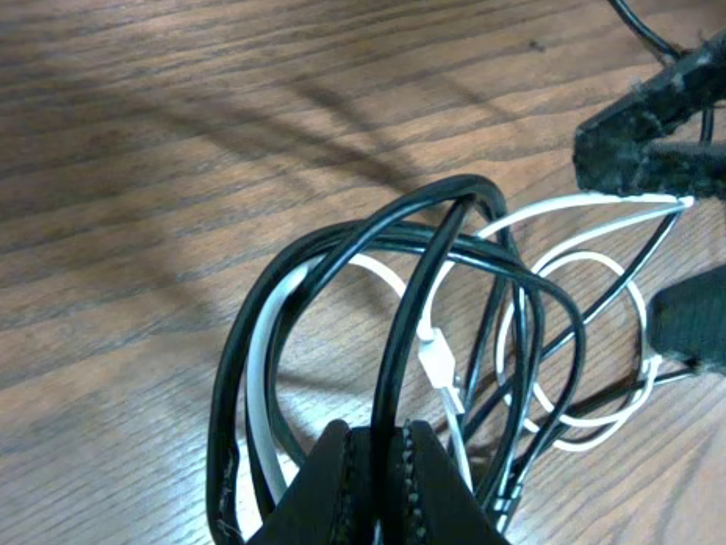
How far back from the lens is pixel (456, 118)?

22 cm from the camera.

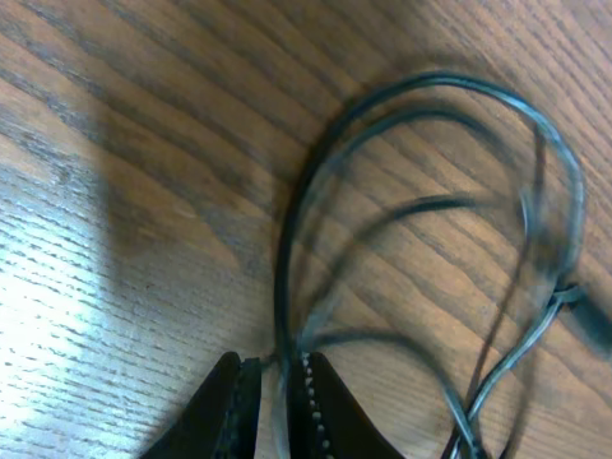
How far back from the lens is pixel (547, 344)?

20 cm from the camera.

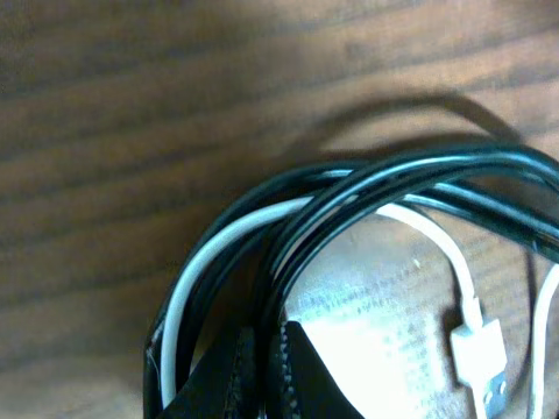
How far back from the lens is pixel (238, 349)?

8 cm from the camera.

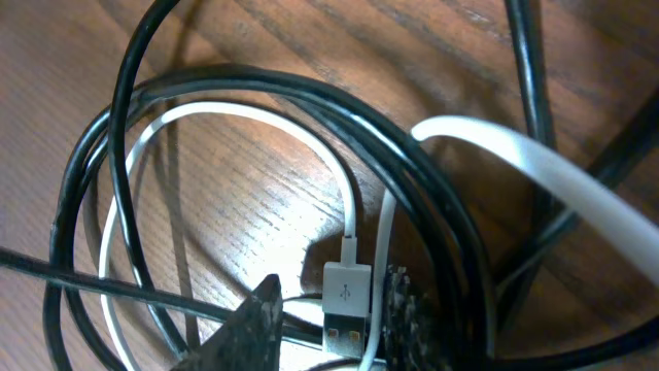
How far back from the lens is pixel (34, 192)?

14 cm from the camera.

